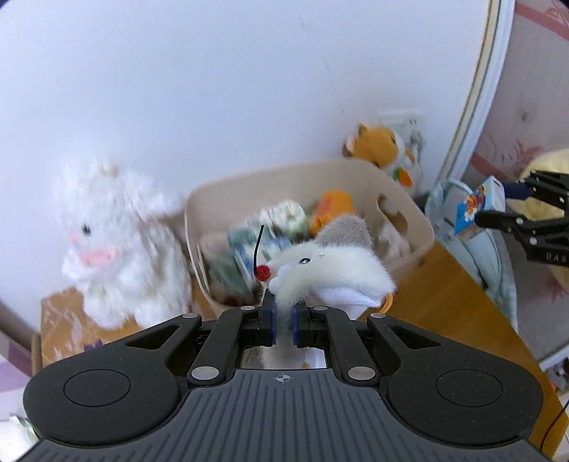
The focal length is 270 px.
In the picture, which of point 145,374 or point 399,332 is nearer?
point 145,374

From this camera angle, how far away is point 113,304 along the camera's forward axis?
0.980 feet

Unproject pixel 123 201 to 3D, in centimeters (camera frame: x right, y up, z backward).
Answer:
(-17.5, 3.6, -25.0)

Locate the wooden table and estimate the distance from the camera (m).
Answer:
(445, 302), 0.403 m

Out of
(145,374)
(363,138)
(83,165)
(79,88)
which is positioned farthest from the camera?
(363,138)

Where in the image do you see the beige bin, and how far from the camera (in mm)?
[409,213], 379 mm

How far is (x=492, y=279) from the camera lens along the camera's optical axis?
518 millimetres

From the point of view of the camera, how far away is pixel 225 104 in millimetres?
346

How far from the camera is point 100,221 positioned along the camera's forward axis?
0.774 feet

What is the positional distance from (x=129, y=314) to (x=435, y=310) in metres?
0.49

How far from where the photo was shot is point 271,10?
0.873 ft

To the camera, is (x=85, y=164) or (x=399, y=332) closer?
(x=399, y=332)

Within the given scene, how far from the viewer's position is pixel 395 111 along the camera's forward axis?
485 millimetres

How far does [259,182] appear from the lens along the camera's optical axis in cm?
42.0

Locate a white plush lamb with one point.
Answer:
[110, 242]

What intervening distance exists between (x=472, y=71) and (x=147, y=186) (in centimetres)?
85.2

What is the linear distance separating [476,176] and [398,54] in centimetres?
56.1

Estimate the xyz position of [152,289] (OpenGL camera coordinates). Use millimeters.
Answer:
(-168, -70, -304)

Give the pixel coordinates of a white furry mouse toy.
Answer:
(327, 270)

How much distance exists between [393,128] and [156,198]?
493mm

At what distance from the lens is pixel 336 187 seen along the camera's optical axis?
46.5cm
